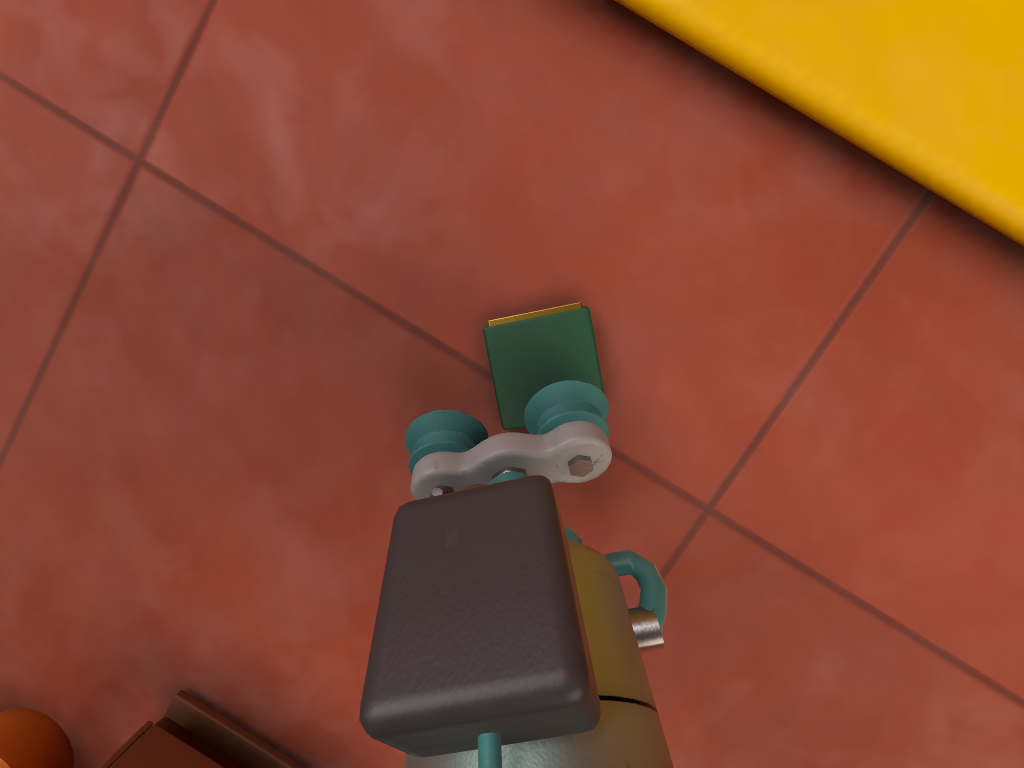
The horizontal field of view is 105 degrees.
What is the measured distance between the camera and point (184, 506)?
0.627ft

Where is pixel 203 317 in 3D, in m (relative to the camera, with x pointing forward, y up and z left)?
(0.182, 0.031, 0.143)

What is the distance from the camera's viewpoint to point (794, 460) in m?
0.171

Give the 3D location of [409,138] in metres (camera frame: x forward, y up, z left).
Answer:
(0.170, 0.106, 0.044)

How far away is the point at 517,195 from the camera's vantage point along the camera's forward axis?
0.169m

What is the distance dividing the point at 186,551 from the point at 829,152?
339mm

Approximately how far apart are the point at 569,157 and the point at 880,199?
0.417 ft

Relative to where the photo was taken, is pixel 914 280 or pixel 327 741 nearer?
pixel 914 280

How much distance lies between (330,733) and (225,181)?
0.268 m

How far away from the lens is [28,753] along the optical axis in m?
0.193

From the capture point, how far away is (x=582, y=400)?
0.469 ft

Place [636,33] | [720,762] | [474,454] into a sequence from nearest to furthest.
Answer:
1. [474,454]
2. [636,33]
3. [720,762]

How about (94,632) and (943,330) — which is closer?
(943,330)

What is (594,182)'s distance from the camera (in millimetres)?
166

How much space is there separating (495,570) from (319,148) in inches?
7.51

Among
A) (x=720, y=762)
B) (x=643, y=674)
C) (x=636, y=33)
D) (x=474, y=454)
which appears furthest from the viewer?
(x=720, y=762)

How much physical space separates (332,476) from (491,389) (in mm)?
86

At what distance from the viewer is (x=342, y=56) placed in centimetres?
16.9

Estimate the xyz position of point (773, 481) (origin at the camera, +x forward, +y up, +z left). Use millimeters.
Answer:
(172, -43, -114)

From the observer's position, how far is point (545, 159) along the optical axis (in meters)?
0.167

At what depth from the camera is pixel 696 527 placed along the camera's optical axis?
17.6cm

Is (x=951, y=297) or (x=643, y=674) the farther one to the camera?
(x=951, y=297)

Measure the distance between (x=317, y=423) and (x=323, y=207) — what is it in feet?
0.319
